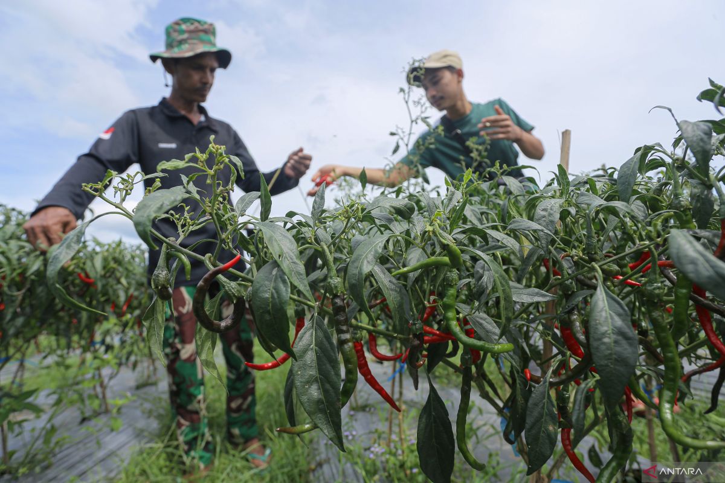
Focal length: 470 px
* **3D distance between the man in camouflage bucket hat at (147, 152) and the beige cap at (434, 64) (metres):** 1.1
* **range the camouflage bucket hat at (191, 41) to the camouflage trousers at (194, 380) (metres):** 1.3
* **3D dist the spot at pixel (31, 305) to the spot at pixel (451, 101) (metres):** 1.6
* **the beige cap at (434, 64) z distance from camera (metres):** 1.8
